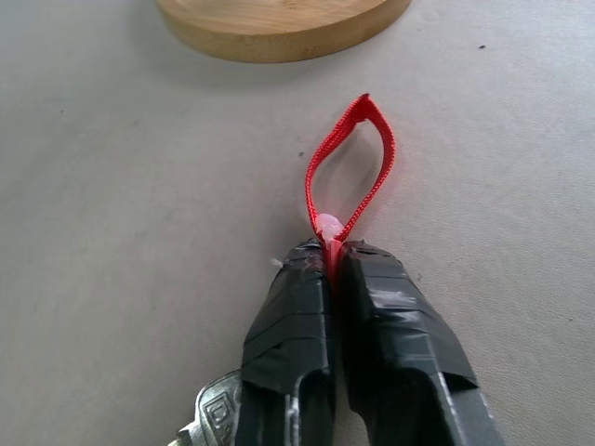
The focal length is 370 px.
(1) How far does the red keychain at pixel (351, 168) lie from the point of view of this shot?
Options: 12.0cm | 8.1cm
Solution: 12.0cm
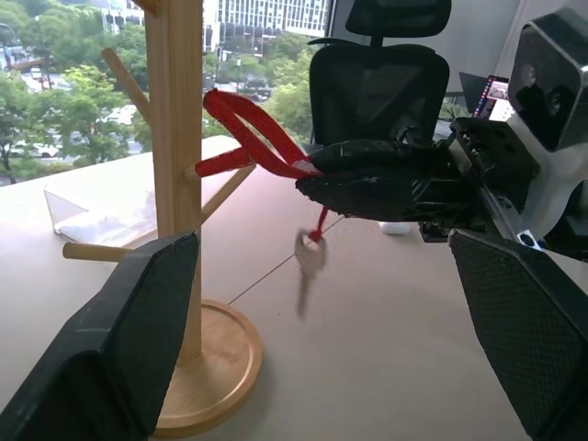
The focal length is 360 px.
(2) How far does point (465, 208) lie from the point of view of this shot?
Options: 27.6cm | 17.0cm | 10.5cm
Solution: 17.0cm
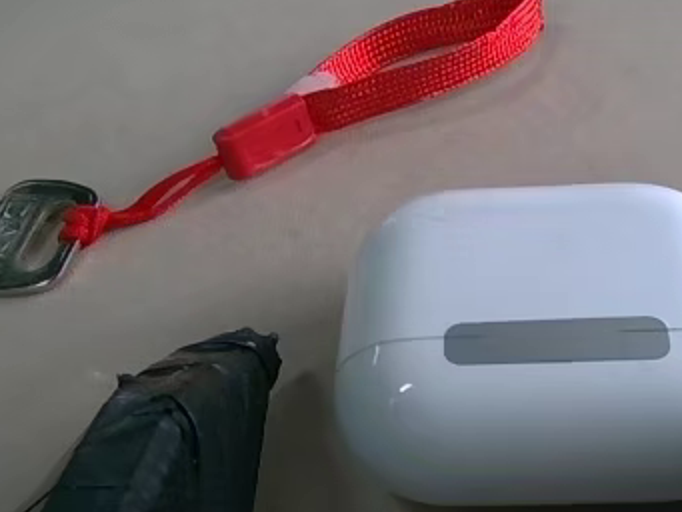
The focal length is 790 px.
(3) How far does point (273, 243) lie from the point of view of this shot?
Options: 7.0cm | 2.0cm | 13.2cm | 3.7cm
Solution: 13.2cm
